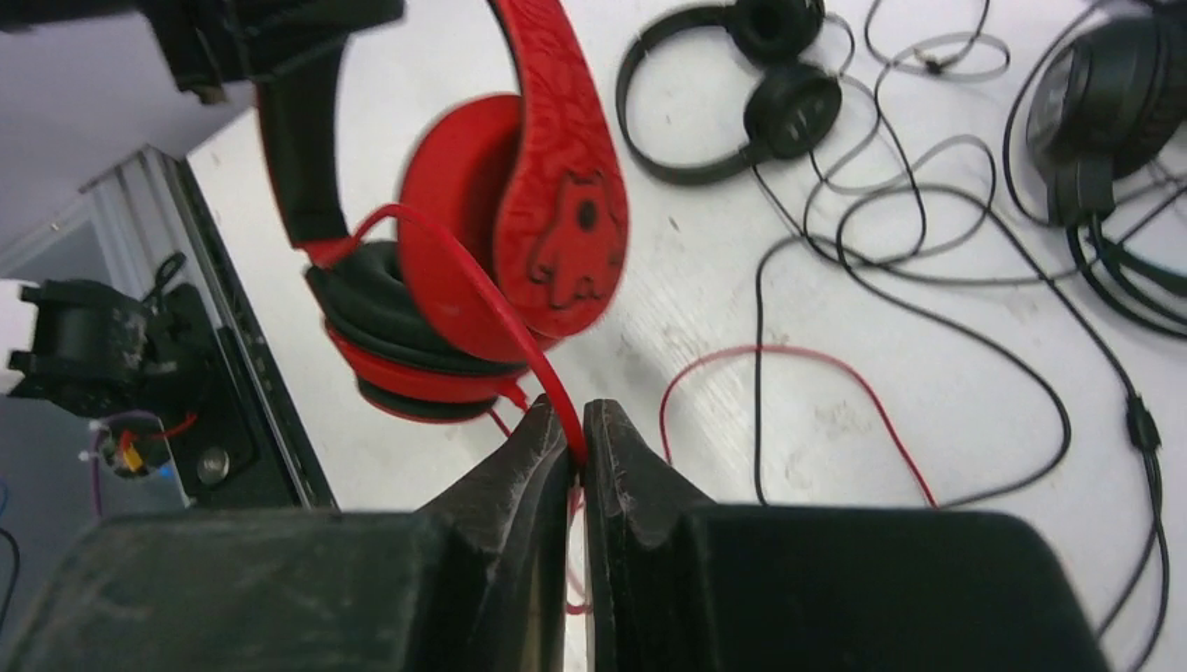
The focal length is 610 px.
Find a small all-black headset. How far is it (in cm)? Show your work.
Location: (780, 41)
Opposite edges: (618, 112), (821, 70)
Span in pixels = √((821 − 618)² + (112 − 70)²) = 207 px
Actual span ≈ 16.8 cm
Depth = focal length × actual span / span in pixels = 610 × 16.8 / 207 = 49.5 cm
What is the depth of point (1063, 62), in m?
0.382
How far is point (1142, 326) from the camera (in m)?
0.387
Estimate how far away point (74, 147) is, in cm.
60.7
